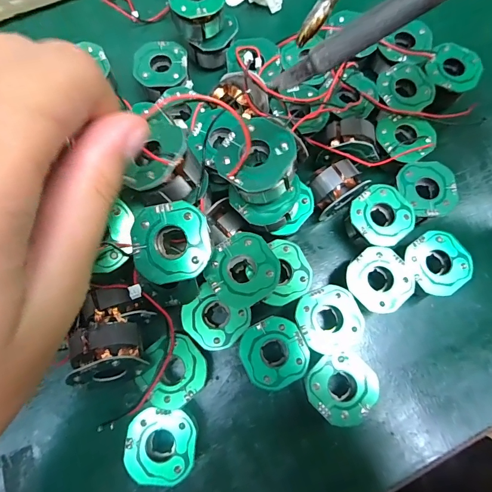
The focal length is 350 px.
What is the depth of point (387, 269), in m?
0.171
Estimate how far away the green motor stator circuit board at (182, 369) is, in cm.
17.0
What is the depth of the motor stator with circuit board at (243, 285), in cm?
16.1
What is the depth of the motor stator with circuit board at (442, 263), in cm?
18.6
